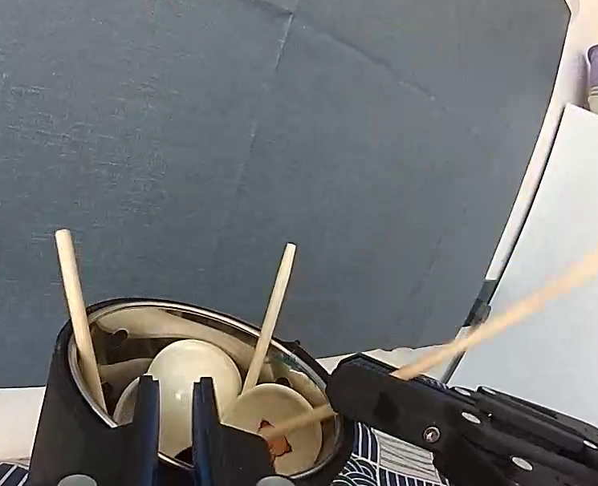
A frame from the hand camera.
The grey-blue fabric backdrop at (13, 70) appears at a camera distance of 214 mm.
The scene depth at point (160, 77) is 277 mm.
The distance between the lens and point (27, 334) is 289 mm.
For point (521, 430) versus point (286, 0), the deeper object is point (286, 0).
